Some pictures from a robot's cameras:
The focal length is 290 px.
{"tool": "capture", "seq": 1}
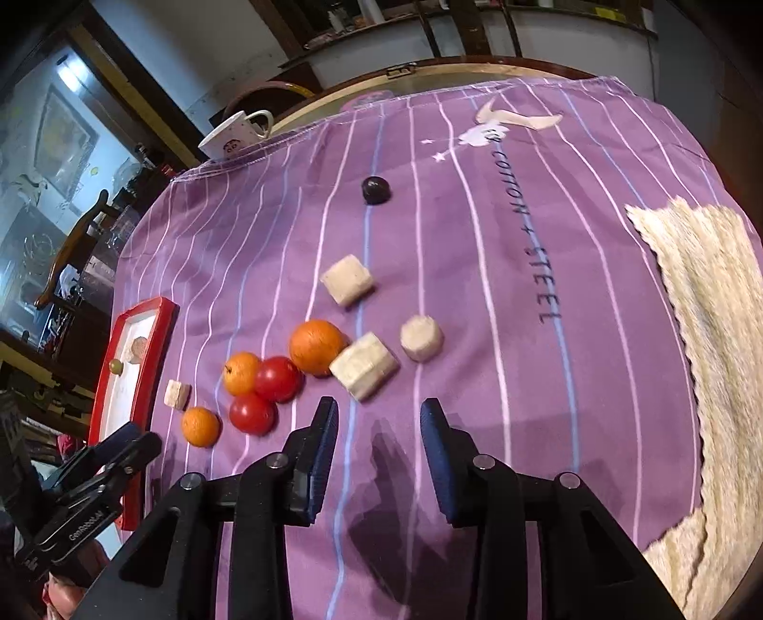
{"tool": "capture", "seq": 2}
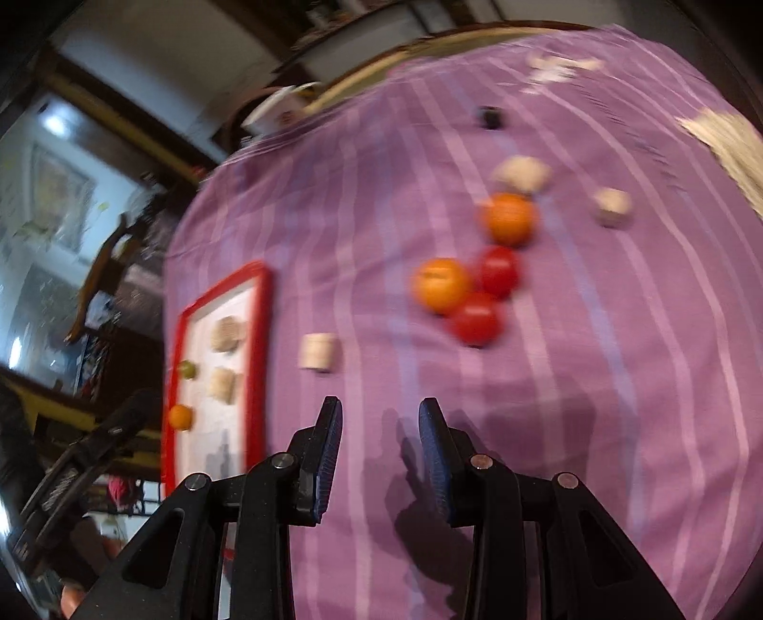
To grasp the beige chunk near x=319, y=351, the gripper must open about 3.0 centimeters.
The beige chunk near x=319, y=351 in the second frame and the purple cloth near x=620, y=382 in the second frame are 19.7 centimeters apart.
